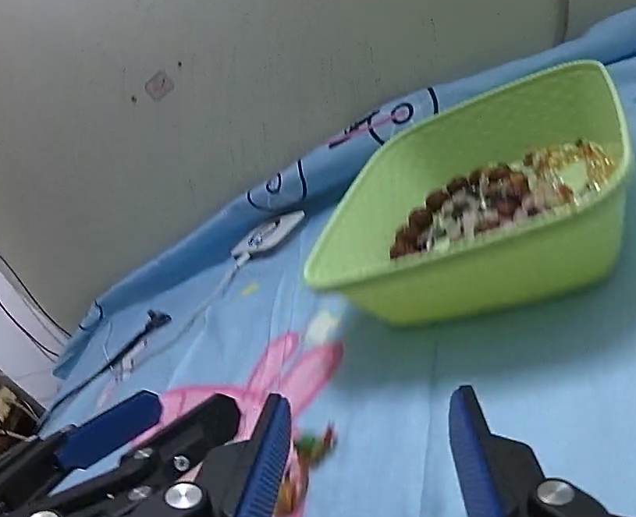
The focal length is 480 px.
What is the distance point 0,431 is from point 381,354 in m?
0.80

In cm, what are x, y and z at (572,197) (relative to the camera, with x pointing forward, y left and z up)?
(22.5, -13.2, 3.4)

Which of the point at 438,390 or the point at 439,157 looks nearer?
the point at 438,390

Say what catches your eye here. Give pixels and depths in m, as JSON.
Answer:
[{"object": "charm", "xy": [311, 452], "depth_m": 0.220}]

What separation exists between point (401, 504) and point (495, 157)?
0.23 m

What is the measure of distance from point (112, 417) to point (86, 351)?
22.36 inches

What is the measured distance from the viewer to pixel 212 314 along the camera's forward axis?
1.481 ft

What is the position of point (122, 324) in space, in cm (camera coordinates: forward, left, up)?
(64.1, 27.9, -8.9)

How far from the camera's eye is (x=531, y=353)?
18.2cm

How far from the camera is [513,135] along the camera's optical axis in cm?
29.5

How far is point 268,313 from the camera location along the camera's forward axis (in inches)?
14.76

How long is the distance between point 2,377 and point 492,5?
2.983 ft

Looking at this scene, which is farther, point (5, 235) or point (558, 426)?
point (5, 235)

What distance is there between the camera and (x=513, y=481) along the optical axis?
3.02 inches

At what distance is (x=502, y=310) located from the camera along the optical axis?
8.34 inches

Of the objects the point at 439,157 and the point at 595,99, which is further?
the point at 439,157

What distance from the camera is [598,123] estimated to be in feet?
0.80

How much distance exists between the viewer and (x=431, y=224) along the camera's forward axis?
296mm
